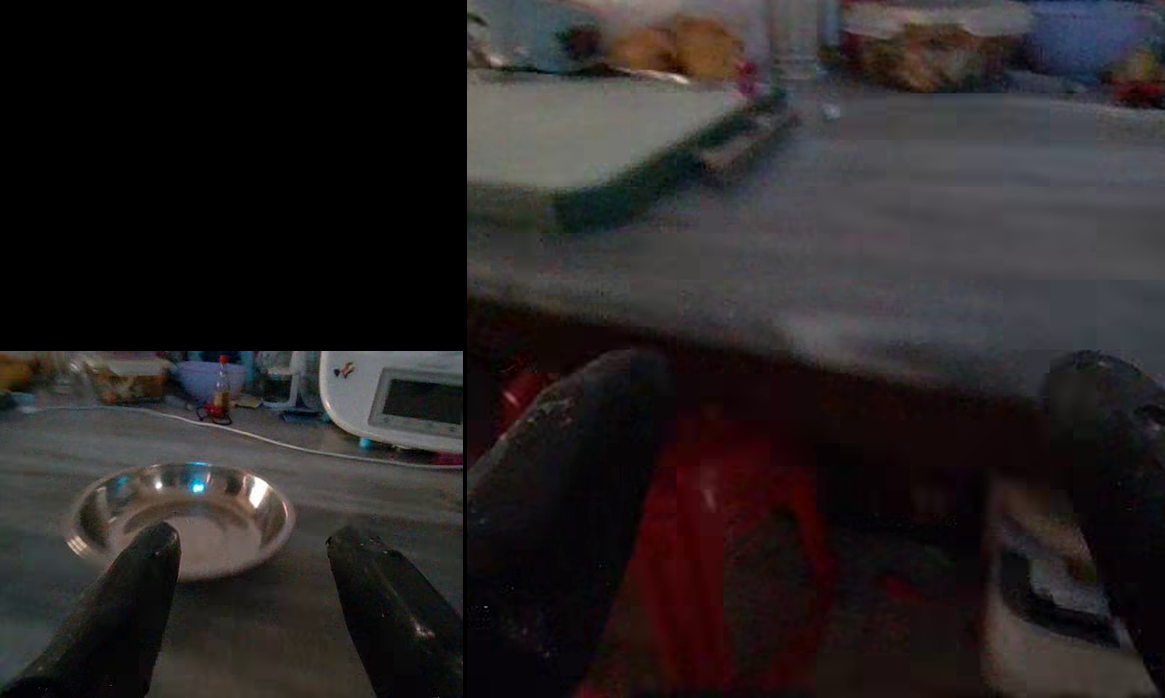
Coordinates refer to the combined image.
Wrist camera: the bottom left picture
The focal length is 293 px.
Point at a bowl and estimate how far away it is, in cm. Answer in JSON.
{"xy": [181, 513], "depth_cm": 22.6}
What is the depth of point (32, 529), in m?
0.199
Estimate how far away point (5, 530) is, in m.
0.196
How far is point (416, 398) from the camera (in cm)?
36.8
